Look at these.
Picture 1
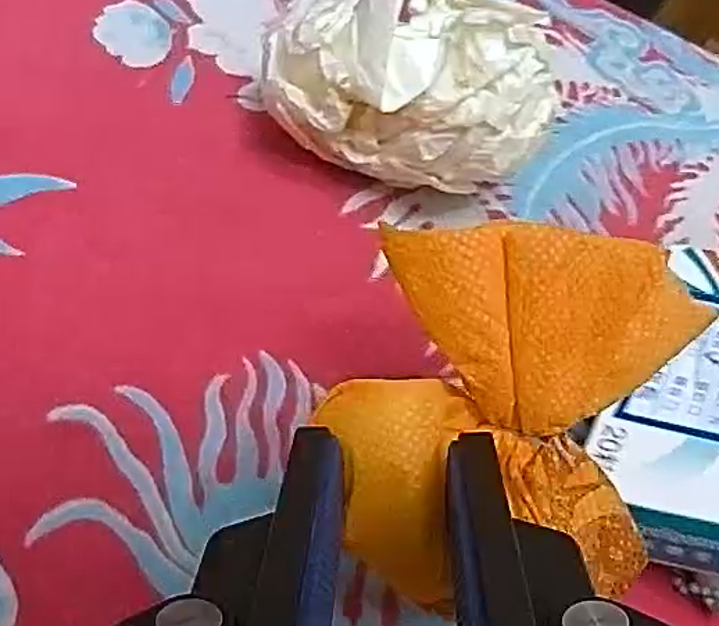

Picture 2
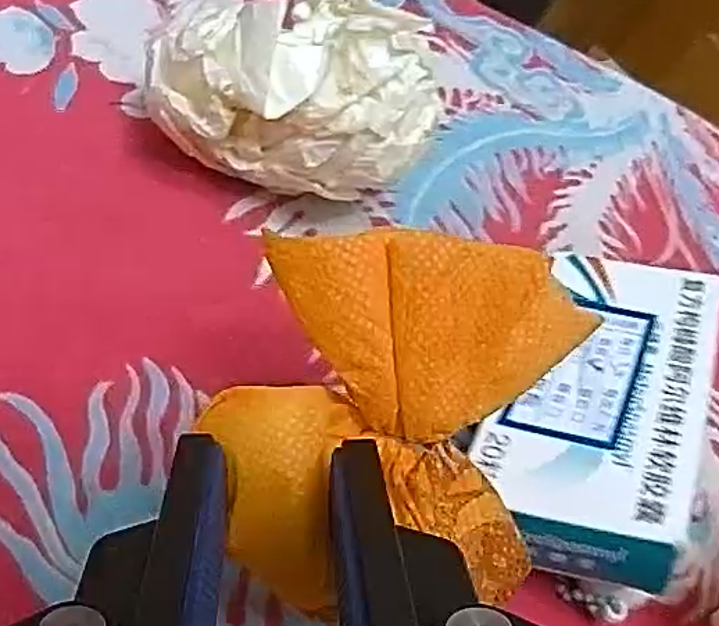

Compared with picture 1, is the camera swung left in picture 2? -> no
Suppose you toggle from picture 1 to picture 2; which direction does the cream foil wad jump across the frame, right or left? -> left
